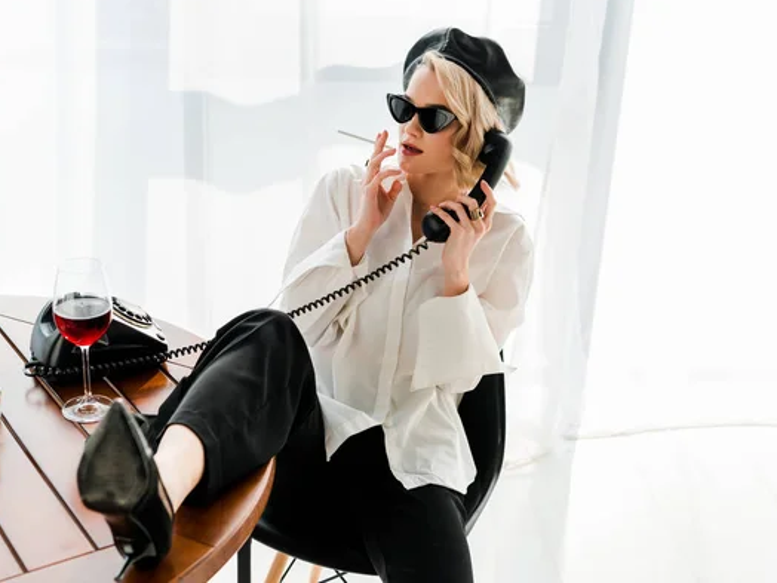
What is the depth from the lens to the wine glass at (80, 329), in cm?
140.8
